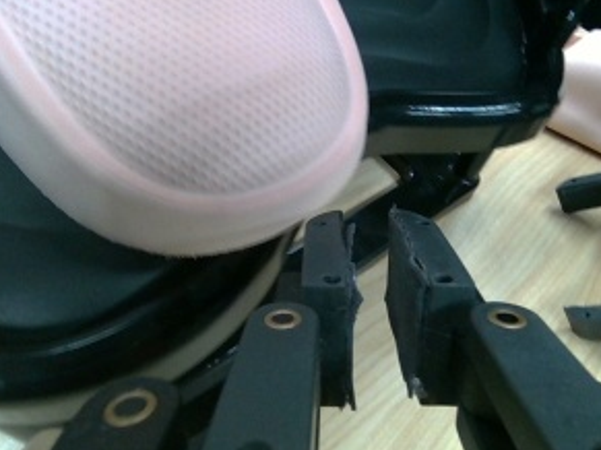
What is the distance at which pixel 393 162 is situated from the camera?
0.935 feet

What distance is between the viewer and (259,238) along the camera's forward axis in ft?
0.323

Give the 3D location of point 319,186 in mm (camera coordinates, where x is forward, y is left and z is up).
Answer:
(107, -5, 9)

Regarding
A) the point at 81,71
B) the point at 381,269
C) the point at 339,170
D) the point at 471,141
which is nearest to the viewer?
the point at 81,71

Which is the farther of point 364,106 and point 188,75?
point 364,106

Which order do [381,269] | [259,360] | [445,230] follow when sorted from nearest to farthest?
[259,360]
[381,269]
[445,230]

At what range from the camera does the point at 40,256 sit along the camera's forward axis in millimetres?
105

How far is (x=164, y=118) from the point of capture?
0.302 feet

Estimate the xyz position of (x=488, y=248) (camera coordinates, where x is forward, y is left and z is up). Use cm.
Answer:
(26.5, -11.3, -1.4)

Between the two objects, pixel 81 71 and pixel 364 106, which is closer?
pixel 81 71

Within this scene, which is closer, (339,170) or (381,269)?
(339,170)

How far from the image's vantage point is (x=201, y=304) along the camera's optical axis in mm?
116

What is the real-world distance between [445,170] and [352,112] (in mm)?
182

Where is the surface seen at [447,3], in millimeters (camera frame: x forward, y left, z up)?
(197, -66, 99)

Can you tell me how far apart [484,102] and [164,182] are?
0.131 m

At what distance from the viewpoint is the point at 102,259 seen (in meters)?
0.110

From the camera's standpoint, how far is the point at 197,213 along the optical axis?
3.72 inches

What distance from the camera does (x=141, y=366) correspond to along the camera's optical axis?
0.109m

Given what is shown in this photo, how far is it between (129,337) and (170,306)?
12 millimetres

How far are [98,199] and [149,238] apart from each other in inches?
0.53

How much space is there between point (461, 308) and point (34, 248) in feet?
0.307

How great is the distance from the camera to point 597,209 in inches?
11.68

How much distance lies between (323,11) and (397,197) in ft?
0.522
